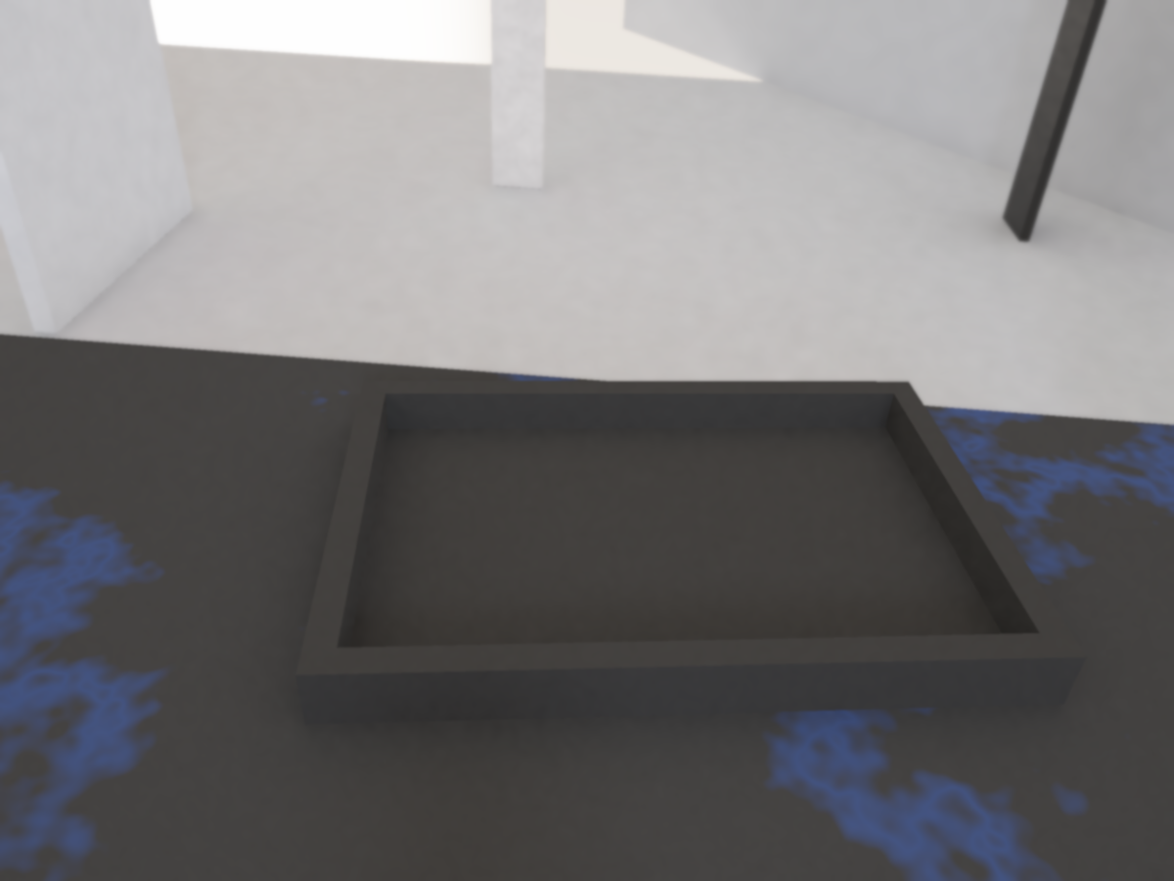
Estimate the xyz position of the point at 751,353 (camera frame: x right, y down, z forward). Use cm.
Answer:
(38.3, -20.1, 225.9)

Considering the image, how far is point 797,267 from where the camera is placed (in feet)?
8.737

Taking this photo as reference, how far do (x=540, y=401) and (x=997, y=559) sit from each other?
13.6 cm

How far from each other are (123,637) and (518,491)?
107 millimetres

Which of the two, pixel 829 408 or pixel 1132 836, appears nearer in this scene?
pixel 1132 836

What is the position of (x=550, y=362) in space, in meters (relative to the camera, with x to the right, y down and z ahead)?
(-0.083, -0.175, 2.187)

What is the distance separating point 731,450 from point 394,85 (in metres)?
4.011

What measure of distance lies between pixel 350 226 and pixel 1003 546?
2710 millimetres

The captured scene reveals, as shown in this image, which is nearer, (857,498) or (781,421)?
(857,498)

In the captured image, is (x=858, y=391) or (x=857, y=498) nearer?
(x=857, y=498)

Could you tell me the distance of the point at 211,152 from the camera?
3.217m

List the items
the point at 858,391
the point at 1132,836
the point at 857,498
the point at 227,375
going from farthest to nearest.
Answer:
the point at 227,375
the point at 858,391
the point at 857,498
the point at 1132,836

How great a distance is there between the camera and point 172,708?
214 millimetres

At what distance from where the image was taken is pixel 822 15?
3.874 metres

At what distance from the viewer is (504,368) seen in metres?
2.158

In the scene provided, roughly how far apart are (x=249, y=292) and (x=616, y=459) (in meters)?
2.307

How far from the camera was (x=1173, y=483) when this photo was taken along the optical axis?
30.0cm

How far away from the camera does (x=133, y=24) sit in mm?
2410

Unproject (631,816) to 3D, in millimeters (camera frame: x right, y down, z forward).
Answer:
(9, 76, 197)

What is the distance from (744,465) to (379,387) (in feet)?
0.371

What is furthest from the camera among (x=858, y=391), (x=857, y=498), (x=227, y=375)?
(x=227, y=375)

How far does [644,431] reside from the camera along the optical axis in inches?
12.03

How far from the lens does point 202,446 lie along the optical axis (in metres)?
0.294
